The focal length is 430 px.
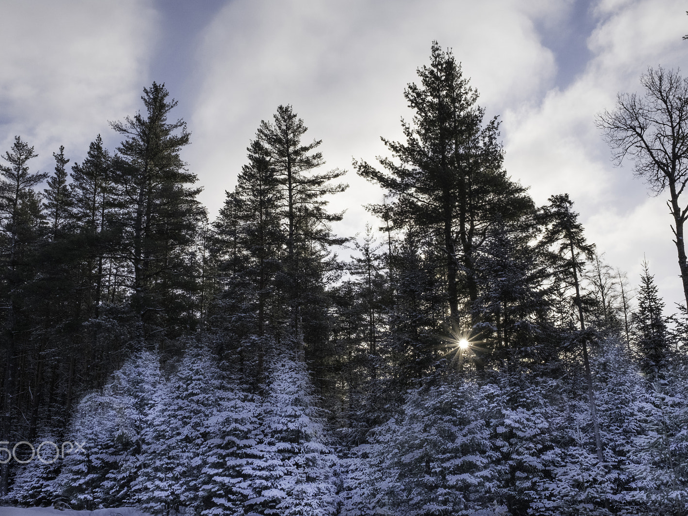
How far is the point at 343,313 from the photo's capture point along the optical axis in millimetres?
24944

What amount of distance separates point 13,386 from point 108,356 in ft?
38.0

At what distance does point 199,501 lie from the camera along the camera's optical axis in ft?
49.4

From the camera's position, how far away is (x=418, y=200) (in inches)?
733

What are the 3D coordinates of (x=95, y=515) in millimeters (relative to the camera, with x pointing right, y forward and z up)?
(-9251, 16235, -9597)

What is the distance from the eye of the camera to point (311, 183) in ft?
77.4

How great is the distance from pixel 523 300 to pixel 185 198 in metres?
18.6

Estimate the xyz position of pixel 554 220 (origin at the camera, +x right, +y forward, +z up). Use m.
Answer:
(9.53, 19.27, 1.68)

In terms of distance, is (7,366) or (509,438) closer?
(509,438)

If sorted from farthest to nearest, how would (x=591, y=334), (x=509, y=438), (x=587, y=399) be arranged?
(x=587, y=399) → (x=591, y=334) → (x=509, y=438)

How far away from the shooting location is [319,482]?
14.3 meters

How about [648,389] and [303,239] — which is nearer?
[648,389]

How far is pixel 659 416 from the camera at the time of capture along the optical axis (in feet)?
36.8

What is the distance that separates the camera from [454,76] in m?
18.9

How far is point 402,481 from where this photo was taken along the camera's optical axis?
12646 millimetres

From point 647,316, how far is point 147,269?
26466 millimetres

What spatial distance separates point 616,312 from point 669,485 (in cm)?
2641

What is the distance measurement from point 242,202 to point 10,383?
51.5ft

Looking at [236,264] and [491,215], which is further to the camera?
[236,264]

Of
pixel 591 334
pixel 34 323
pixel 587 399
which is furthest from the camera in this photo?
pixel 34 323

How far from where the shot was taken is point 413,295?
739 inches

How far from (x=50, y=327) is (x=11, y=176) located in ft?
31.4

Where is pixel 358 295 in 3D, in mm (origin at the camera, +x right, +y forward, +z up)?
(912, 27378, -2384)
